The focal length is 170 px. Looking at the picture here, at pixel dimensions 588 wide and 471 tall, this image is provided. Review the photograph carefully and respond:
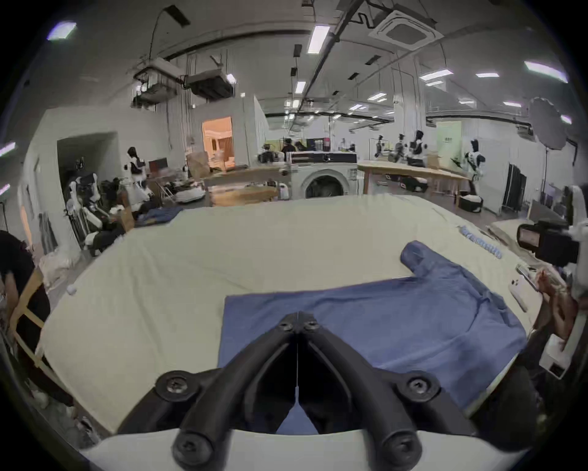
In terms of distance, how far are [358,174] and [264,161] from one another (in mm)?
1685

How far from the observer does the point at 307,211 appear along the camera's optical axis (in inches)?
33.03

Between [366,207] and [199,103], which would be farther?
[199,103]

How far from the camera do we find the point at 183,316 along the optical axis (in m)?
0.30

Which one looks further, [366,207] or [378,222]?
[366,207]

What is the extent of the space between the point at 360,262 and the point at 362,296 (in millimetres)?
138

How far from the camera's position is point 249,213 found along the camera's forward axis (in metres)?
0.86

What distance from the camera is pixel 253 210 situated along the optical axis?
2.914 ft

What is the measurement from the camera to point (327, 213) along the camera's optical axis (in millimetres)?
797

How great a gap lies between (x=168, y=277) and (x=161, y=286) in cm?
3.7

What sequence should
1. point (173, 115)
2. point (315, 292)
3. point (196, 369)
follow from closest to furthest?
point (196, 369), point (315, 292), point (173, 115)

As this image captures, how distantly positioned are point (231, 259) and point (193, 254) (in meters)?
0.15

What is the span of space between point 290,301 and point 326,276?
0.12 meters

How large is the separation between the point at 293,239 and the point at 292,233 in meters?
0.04

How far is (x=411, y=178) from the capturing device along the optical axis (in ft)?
11.39

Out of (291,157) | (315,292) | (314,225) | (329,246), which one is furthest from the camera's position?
(291,157)

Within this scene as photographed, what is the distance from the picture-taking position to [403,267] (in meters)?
0.42

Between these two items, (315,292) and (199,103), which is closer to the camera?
(315,292)

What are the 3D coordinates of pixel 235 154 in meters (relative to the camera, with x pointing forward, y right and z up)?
(5.536, -2.064, 2.892)

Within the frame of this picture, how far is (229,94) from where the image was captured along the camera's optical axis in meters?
4.38

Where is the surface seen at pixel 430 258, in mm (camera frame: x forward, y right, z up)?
(411, 403, -67)

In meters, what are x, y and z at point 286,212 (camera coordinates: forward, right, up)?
(0.835, -0.036, 0.112)

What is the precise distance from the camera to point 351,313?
298 millimetres
